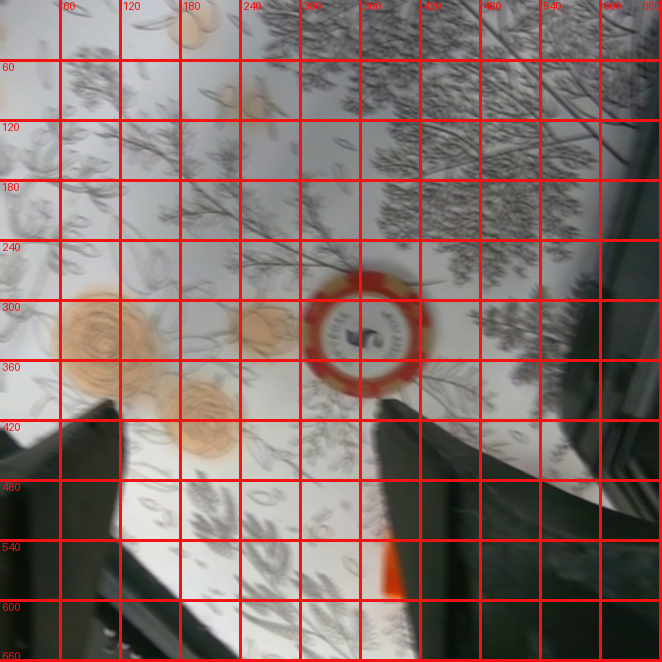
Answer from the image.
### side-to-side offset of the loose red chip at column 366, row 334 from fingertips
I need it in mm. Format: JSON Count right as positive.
{"right_mm": 36}

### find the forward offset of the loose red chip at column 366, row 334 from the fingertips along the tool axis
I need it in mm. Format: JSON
{"estimate_mm": 36}

